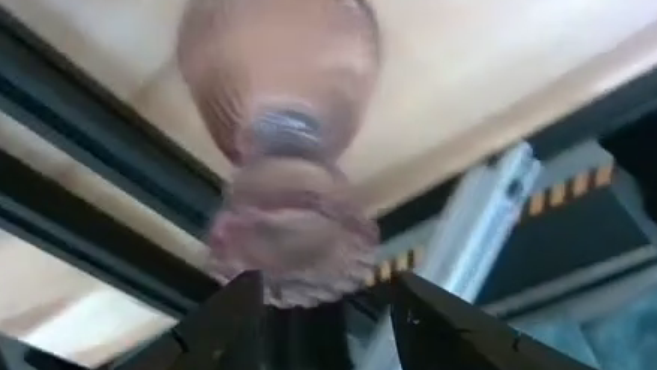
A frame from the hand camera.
Depth check: which is nearer the camera, pixel (409, 340) or the wooden table at (521, 23)?
(A) pixel (409, 340)
(B) the wooden table at (521, 23)
Answer:
A
Give the depth of pixel (232, 339) relative to the camera.
(A) 7.1 centimetres
(B) 34.1 centimetres
(C) 15.6 centimetres
Answer:
A
So how much further back is pixel (56, 195) than pixel (329, 168), then?
(A) 1.6 centimetres
(B) 6.0 centimetres
(C) 3.1 centimetres
Answer:
B
